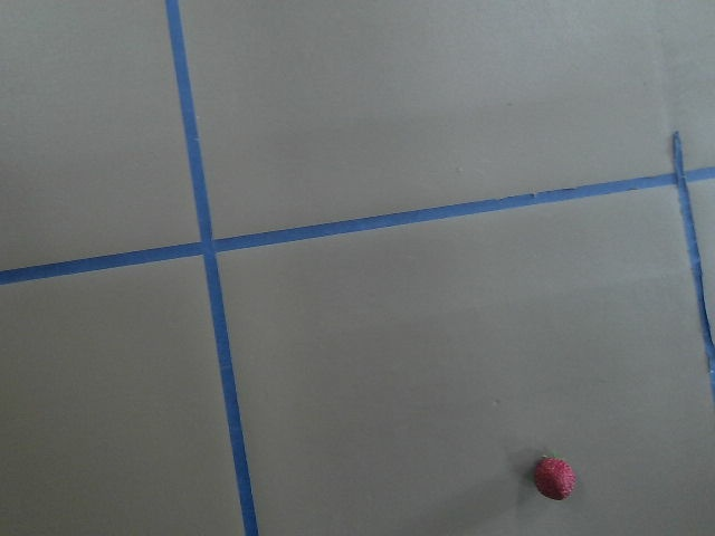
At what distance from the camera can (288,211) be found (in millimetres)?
407

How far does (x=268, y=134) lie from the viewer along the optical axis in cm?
40.8

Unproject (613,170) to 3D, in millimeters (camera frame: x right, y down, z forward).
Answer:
(217, -86, 440)

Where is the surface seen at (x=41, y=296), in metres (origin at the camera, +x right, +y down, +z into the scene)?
(-0.233, 0.019, 0.383)

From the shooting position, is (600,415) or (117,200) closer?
(117,200)

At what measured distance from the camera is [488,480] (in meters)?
0.416

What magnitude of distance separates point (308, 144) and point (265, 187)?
4.8 cm

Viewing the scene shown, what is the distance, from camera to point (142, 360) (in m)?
0.389

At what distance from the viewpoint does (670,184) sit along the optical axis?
1.462 ft

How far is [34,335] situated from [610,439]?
45.9 cm

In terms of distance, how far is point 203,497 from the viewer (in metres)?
0.389

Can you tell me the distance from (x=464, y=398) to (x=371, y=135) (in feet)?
0.733

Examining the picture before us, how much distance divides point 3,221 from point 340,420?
29.2 cm

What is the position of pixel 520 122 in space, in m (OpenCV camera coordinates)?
(0.135, -0.124, 0.432)

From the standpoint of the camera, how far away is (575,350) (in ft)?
1.408

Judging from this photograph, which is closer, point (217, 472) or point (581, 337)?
point (217, 472)

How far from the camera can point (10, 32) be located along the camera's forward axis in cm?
38.9

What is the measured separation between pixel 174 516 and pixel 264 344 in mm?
142

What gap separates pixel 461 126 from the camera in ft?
1.399

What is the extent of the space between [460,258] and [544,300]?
7.9 cm

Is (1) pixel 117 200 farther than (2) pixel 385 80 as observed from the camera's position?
No
